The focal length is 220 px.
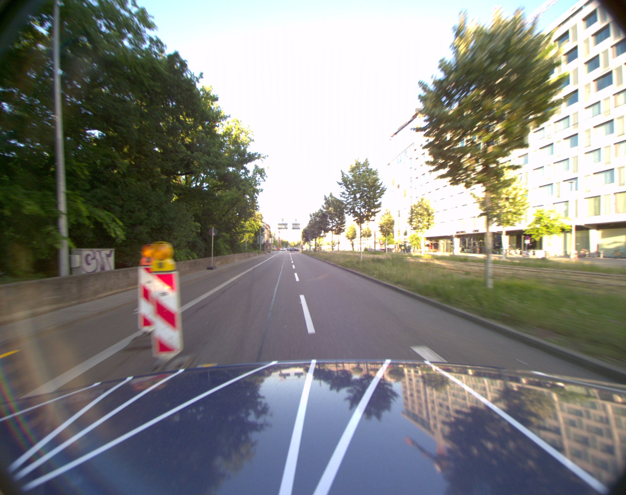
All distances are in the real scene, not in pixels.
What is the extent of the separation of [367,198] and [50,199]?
46.3 ft

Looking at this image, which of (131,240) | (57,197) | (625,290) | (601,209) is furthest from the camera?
(601,209)

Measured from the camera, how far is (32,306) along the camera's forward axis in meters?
4.87

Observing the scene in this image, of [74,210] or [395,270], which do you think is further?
[395,270]

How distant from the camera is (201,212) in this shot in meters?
18.0

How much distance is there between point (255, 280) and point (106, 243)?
20.9 ft

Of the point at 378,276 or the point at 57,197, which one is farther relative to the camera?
the point at 378,276

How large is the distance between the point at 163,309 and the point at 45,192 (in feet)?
27.3

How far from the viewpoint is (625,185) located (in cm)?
2408

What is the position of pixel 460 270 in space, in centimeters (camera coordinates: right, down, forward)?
(839, 116, 1263)

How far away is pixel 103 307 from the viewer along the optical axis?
6215 millimetres

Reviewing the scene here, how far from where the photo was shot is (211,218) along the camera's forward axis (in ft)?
64.4

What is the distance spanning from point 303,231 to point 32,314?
51288mm

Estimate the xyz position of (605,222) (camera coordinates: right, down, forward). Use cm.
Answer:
(3428, -326, 2590)

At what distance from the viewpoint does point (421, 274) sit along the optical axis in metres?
10.2

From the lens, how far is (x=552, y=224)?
81.4ft

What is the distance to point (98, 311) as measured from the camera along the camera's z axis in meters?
5.89

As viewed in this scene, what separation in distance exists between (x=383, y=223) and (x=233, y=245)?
23.9m

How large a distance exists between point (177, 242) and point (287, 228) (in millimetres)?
38459

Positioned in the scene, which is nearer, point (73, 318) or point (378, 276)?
point (73, 318)

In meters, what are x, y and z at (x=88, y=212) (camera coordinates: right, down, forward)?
(-7.00, -1.15, 6.80)

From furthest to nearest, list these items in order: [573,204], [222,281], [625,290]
[573,204] → [222,281] → [625,290]

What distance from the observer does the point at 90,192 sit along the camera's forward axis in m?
8.67
